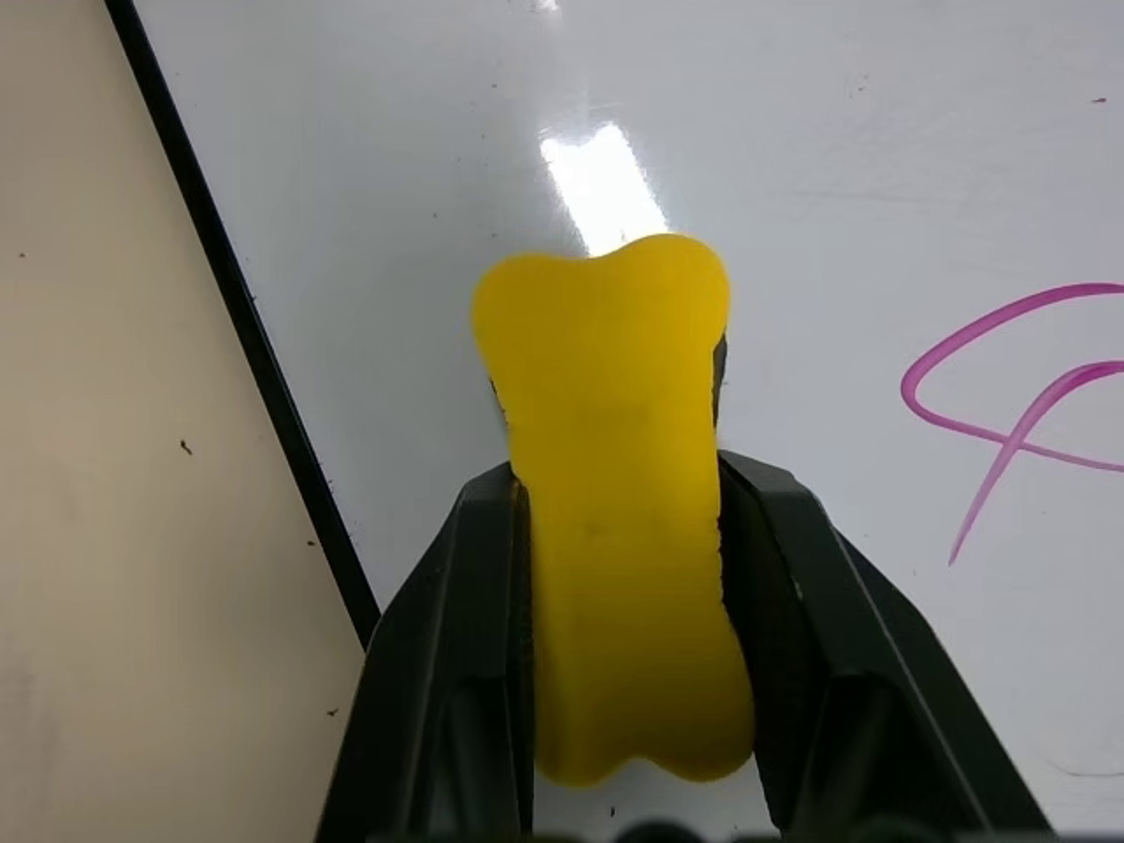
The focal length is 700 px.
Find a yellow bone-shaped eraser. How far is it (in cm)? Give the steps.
Pixel: (617, 529)
Endpoints: (598, 257), (626, 760)
Size in pixels = sqrt((626 - 598)**2 + (760 - 257)**2) = 504 px
Real size ~ 6.0 cm
Depth = focal length * real size / size in pixels = 700 * 6.0 / 504 = 8.3 cm
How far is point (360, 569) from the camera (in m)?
0.12
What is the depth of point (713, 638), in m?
0.07
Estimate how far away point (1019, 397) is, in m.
0.12
